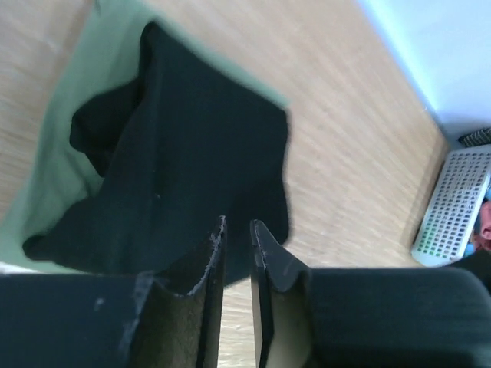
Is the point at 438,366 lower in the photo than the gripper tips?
Yep.
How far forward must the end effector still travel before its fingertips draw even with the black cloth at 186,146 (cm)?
11.1
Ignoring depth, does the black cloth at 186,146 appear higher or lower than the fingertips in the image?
Higher.
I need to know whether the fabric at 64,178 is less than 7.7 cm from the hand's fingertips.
Nope.
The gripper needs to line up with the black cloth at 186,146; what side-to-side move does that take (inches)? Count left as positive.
+1.8
